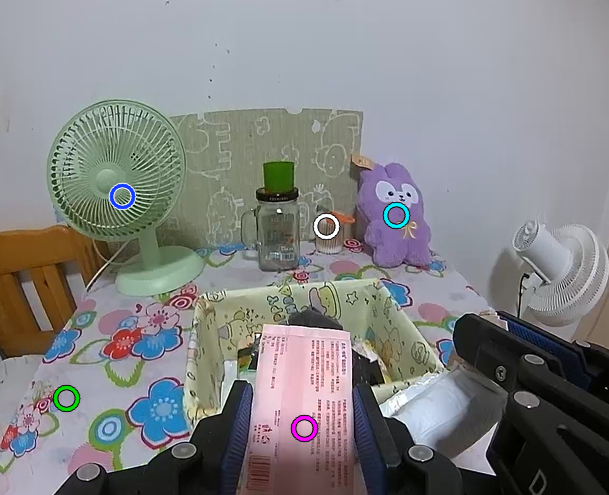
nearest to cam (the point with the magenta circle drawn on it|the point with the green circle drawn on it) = point with the magenta circle drawn on it
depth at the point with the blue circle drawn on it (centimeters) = 39
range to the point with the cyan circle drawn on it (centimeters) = 59
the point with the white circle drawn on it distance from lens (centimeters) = 62
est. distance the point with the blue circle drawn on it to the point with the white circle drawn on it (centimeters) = 37
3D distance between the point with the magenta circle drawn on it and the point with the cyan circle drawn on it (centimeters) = 53
